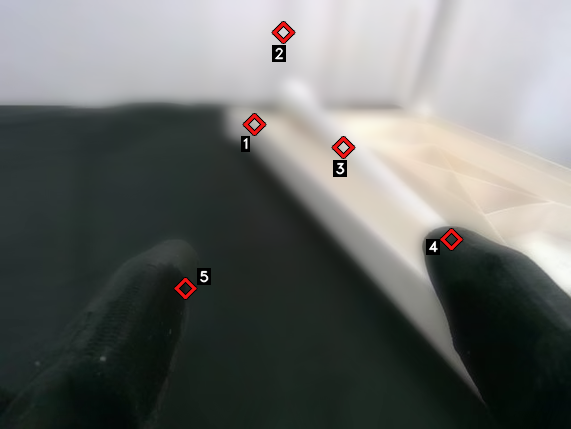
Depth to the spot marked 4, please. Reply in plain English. 0.089 m.
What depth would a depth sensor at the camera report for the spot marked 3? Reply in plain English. About 0.382 m.
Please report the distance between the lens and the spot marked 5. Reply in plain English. It's roughly 0.086 m from the lens.
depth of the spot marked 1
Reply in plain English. It's roughly 0.475 m from the lens.
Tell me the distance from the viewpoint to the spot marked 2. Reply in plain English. Roughly 0.656 m from the viewpoint.
